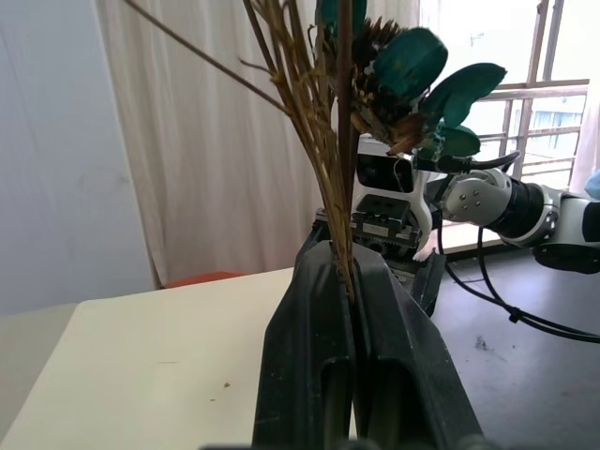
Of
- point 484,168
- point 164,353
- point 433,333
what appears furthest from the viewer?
point 164,353

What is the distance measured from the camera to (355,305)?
0.230ft

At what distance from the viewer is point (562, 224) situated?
1.088ft

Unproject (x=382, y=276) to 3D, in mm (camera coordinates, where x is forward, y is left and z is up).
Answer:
(74, -16, -10)

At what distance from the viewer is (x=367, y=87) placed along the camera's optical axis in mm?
79

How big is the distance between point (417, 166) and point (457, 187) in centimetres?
9.8

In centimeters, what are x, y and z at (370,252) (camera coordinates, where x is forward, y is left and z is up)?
(8.0, -1.5, -0.6)

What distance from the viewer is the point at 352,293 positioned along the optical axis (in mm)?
72

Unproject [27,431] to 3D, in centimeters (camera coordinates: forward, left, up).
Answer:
(36.9, 27.7, -20.9)

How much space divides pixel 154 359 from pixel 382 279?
0.46 m

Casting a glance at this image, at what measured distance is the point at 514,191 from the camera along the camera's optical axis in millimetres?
329

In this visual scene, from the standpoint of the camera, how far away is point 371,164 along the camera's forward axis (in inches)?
9.54

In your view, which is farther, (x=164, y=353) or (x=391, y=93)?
(x=164, y=353)

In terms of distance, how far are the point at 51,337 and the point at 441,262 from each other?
1.769 feet

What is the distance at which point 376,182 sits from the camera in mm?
250

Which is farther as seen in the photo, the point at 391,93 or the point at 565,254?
the point at 565,254

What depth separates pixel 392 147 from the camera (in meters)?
0.08

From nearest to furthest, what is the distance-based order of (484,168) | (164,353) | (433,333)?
(433,333)
(484,168)
(164,353)

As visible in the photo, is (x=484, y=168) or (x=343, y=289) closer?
(x=343, y=289)

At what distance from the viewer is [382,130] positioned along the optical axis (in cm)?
7.9

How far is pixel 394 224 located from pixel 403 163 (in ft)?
0.13

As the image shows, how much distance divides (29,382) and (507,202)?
0.56 metres
